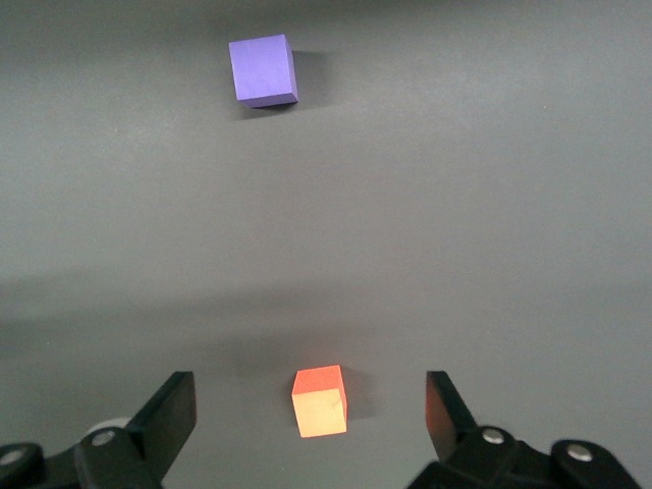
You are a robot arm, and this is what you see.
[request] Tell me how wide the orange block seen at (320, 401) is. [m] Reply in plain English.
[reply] Looks like 0.068 m.
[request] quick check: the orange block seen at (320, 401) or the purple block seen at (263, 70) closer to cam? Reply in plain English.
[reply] Looks like the purple block.
